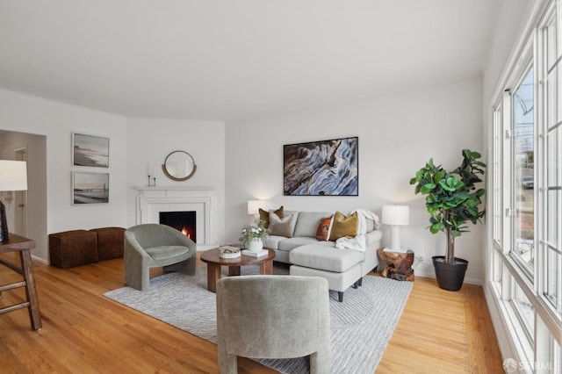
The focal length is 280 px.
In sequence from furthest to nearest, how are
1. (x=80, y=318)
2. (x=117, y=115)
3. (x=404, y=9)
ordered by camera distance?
1. (x=117, y=115)
2. (x=80, y=318)
3. (x=404, y=9)

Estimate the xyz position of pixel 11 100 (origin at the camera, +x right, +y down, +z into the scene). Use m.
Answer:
(-3.89, -1.25, 4.05)

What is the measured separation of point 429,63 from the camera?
320cm

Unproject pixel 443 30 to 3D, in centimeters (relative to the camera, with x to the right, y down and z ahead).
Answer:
(147, -141, 252)

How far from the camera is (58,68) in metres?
3.28

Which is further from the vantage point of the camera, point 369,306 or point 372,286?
point 372,286

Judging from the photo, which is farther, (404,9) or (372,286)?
(372,286)

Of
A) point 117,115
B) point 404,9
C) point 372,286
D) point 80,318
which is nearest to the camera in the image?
point 404,9

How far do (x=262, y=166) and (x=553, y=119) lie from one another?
4433 mm

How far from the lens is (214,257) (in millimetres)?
3363

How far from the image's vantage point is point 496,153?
274 centimetres

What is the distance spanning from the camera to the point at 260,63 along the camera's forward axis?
317 centimetres

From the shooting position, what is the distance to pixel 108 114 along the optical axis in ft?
17.1

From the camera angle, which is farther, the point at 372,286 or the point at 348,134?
the point at 348,134

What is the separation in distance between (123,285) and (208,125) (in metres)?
3.44

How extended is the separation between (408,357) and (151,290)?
2812mm

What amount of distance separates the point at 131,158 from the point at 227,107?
2268mm

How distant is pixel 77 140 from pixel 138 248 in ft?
8.98

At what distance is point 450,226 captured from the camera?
3.26 metres

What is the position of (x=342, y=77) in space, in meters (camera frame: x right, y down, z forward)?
(0.79, -1.40, 3.58)

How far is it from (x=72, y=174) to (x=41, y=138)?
2.29ft

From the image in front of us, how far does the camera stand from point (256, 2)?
212 cm

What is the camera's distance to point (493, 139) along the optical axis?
2.80m
